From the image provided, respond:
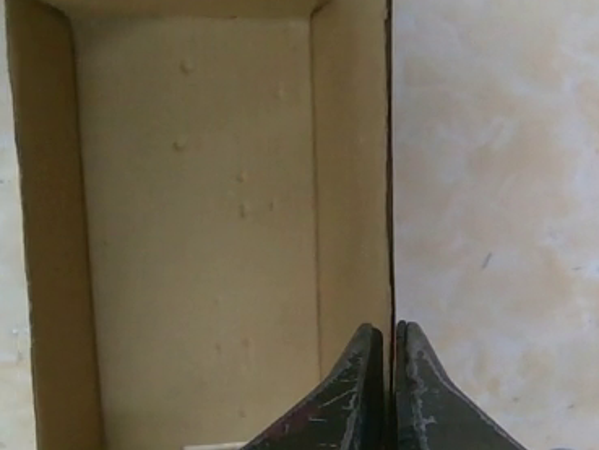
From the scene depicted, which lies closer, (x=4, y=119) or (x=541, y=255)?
(x=4, y=119)

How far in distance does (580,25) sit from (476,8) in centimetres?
4.8

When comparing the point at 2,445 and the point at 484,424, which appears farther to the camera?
the point at 2,445

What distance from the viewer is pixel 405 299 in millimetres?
300

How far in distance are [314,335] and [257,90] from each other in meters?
0.102

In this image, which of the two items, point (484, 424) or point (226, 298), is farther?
point (226, 298)

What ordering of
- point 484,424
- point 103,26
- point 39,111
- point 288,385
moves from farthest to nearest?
point 288,385, point 103,26, point 39,111, point 484,424

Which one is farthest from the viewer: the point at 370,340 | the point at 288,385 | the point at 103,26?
the point at 288,385

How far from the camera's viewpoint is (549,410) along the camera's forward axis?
1.026 ft

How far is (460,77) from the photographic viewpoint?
29.0 cm

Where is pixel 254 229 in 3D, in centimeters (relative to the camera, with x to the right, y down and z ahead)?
(-1.7, 0.2, 28.9)

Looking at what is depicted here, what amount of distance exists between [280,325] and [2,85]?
0.450ft

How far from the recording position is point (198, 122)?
0.282 m

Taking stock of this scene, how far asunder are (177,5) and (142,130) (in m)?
0.049

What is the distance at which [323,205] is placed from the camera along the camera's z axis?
27.8cm

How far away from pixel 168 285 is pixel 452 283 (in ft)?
0.388

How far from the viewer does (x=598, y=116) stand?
11.70 inches

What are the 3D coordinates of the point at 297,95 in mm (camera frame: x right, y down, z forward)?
(0, -51, 283)

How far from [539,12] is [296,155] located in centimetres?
12.1

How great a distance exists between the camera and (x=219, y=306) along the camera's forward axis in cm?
29.1

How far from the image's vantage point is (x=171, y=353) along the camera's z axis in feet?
0.957

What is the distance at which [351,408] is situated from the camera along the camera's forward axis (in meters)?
0.095

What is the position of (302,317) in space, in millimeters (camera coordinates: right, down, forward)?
(2, 39, 295)
